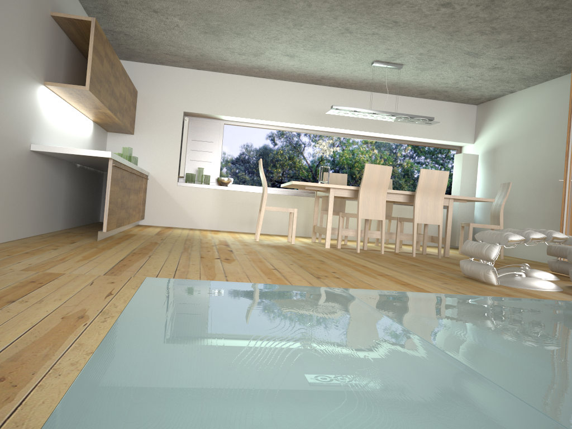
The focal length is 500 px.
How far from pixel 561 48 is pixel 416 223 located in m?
2.49

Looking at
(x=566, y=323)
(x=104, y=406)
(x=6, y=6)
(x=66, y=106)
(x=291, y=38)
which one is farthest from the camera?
(x=291, y=38)

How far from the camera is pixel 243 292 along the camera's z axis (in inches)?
97.4

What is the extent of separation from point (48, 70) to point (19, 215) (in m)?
1.37

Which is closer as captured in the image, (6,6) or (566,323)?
(566,323)

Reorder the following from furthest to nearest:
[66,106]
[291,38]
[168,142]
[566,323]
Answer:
[168,142]
[291,38]
[66,106]
[566,323]

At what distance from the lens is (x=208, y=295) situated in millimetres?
2325

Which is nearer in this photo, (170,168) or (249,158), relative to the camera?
(170,168)

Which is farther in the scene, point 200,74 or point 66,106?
point 200,74

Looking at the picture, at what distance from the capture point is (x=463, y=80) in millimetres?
7045

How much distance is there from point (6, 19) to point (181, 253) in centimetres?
211

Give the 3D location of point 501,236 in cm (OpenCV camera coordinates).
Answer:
(159, 27, 365)

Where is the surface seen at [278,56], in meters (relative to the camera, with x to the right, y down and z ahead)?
(-0.10, -1.92, 6.61)

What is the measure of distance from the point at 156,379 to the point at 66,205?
15.6ft

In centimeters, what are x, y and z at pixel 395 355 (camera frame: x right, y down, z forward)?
(35, 50, 159)

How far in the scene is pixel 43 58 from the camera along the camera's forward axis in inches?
170

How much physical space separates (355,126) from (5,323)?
275 inches

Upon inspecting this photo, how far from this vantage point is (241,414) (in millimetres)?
1046

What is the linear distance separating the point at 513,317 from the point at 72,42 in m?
4.84

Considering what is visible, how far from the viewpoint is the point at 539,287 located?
358 centimetres

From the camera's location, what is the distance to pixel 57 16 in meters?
4.41

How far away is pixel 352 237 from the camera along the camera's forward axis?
808 centimetres

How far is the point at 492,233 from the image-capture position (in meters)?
3.82
